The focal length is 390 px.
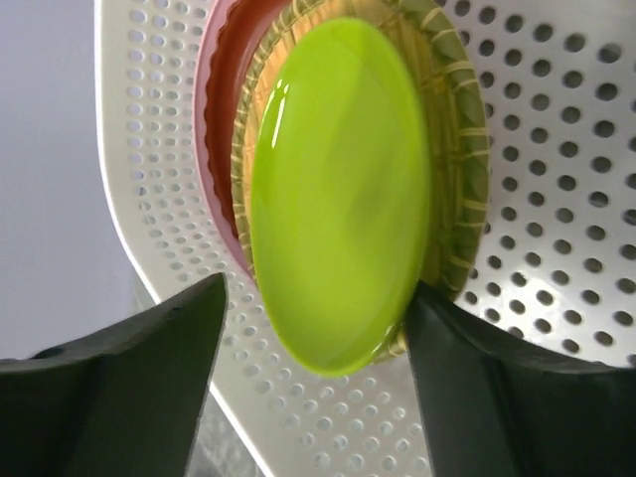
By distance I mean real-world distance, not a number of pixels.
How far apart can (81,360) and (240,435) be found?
0.465 feet

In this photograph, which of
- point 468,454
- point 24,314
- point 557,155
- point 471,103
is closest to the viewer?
point 468,454

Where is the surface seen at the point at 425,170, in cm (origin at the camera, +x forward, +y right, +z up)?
(12.6, 3.2, 2.1)

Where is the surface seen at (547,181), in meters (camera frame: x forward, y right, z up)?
(0.150, 0.086, 0.021)

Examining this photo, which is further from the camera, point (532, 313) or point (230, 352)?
point (230, 352)

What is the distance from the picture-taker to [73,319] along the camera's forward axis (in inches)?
22.36

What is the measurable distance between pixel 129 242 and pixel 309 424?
0.556ft

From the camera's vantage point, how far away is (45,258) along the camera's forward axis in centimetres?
47.8

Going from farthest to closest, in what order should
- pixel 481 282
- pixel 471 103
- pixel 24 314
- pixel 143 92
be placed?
1. pixel 24 314
2. pixel 143 92
3. pixel 481 282
4. pixel 471 103

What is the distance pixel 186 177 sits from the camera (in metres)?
0.287

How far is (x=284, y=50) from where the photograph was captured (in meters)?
0.203

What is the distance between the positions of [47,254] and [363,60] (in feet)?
1.631

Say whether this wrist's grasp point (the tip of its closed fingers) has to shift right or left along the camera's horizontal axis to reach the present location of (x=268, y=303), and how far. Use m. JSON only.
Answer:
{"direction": "left", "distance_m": 0.025}

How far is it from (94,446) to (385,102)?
12.4 cm

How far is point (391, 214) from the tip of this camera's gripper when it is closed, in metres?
0.040

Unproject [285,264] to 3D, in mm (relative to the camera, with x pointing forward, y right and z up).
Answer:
(197, -20, -14)

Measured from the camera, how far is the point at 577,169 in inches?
5.59

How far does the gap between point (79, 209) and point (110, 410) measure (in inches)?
18.58

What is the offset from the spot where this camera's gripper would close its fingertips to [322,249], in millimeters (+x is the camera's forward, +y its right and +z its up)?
(24, 4, 12)

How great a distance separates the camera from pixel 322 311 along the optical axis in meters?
0.175

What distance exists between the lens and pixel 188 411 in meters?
0.112

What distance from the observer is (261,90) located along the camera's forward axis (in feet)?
0.733

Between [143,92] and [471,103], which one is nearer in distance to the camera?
[471,103]

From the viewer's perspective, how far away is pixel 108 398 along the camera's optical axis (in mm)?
73

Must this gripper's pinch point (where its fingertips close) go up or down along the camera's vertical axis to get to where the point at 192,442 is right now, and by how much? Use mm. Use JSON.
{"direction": "down", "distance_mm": 44}

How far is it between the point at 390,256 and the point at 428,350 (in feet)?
0.122

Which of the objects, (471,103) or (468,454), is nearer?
(468,454)
